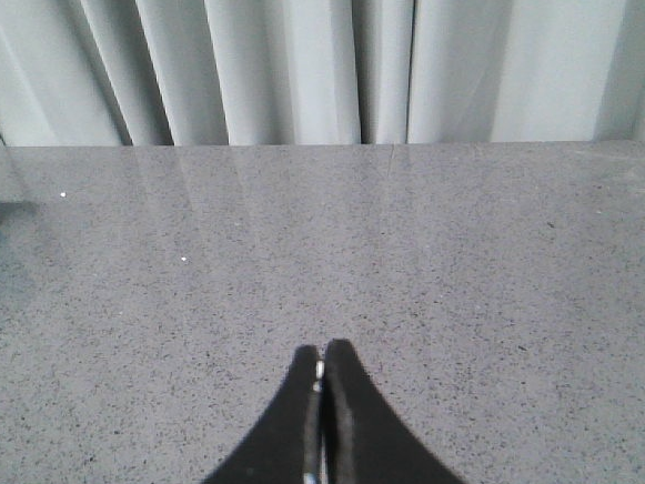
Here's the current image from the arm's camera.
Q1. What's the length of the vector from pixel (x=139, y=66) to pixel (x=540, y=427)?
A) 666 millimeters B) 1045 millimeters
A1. A)

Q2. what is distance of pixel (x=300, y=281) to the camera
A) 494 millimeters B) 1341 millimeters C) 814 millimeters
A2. A)

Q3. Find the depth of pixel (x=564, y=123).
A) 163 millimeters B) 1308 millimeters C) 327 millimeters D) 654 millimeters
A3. D)

